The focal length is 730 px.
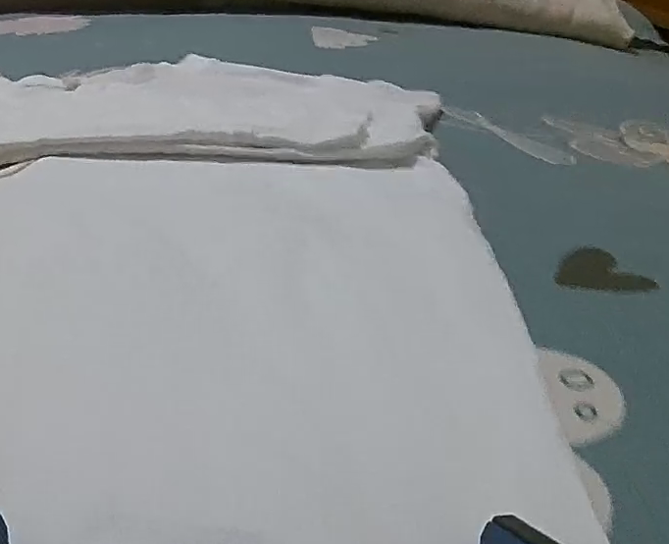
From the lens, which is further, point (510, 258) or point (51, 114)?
point (51, 114)

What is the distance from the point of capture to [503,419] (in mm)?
185

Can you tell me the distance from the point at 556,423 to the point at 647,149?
0.337 metres

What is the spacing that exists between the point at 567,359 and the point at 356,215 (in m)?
0.109

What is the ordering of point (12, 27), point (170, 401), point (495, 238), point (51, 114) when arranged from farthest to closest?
point (12, 27) > point (51, 114) > point (495, 238) > point (170, 401)

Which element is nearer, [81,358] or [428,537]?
[428,537]

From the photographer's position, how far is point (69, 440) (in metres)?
0.164

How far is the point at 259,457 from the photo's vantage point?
167 mm

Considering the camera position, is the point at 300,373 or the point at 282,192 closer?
the point at 300,373

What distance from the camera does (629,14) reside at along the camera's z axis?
102.3 cm

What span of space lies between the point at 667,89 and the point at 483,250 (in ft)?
1.783

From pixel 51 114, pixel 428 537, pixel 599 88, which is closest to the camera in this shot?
pixel 428 537

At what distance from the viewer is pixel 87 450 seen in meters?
0.162

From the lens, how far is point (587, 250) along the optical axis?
0.943 ft

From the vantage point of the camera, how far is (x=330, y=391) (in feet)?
0.625

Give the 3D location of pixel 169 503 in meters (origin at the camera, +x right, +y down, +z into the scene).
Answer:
(-0.035, 0.050, 0.151)

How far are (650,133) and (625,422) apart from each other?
1.259ft

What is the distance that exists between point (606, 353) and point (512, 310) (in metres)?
0.034

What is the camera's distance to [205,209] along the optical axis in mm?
286

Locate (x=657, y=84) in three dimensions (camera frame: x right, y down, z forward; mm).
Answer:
(340, -200, 699)

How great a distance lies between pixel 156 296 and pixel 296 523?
10.1 centimetres

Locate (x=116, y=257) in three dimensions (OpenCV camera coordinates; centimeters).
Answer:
(-7.6, -0.6, 24.8)

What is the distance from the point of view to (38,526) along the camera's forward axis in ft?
0.457
